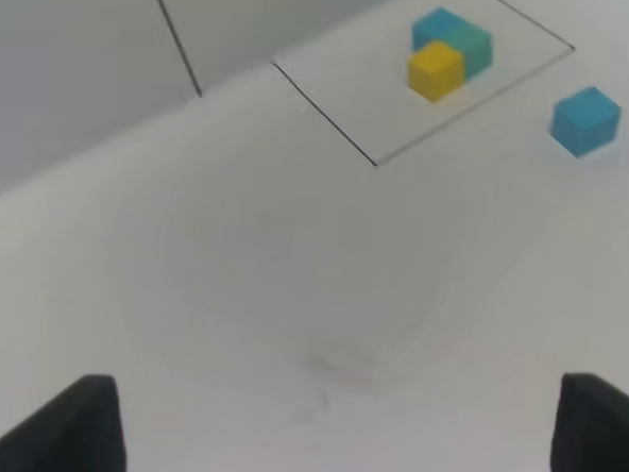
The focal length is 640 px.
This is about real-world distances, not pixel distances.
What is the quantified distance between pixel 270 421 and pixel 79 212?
1.164ft

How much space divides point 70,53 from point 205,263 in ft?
0.830

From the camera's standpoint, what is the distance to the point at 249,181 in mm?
678

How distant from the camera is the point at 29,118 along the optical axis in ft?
2.220

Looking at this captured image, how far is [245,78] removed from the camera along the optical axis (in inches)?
30.01

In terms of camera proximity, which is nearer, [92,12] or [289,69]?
[92,12]

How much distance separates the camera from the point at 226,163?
705 millimetres

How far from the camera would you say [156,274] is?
2.071ft

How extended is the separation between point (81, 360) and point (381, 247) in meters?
0.290

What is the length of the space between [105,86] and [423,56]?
0.335m

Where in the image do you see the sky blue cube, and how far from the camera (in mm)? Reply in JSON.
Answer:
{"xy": [585, 118], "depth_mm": 568}

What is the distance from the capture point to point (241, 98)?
0.763 m

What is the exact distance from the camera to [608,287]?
1.637ft

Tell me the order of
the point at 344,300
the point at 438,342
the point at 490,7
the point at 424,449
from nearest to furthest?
1. the point at 424,449
2. the point at 438,342
3. the point at 344,300
4. the point at 490,7

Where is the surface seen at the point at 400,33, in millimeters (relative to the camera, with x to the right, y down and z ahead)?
(101, -238, 762)

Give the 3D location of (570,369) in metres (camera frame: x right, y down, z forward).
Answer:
(0.184, 0.096, 0.469)

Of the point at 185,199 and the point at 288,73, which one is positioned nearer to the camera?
the point at 185,199

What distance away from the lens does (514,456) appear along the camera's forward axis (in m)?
0.443
